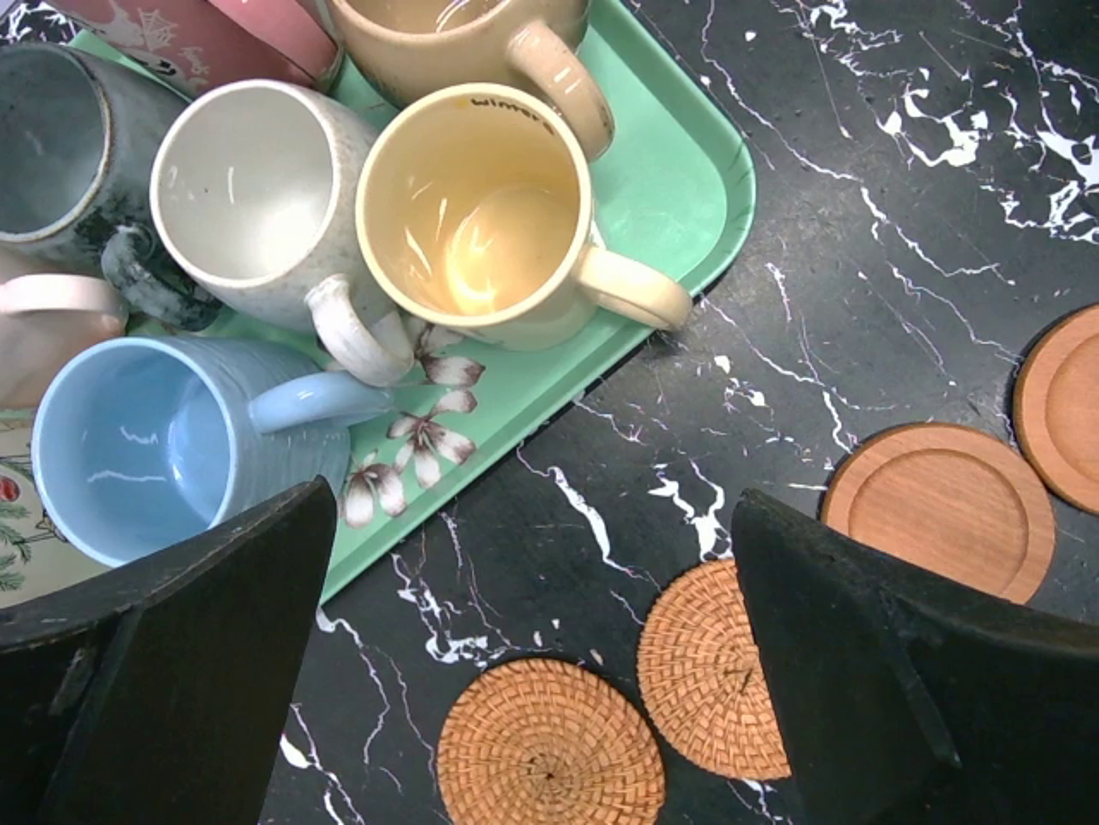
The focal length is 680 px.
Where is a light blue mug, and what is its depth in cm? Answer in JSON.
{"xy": [165, 437], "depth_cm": 33.0}
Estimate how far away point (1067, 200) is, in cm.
27.5
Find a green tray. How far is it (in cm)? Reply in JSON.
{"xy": [677, 176], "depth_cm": 30.1}
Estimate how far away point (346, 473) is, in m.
0.330
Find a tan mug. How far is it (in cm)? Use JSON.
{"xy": [474, 205], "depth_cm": 30.1}
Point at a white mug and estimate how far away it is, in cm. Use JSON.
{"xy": [258, 167], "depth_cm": 27.9}
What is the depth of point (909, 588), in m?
0.087
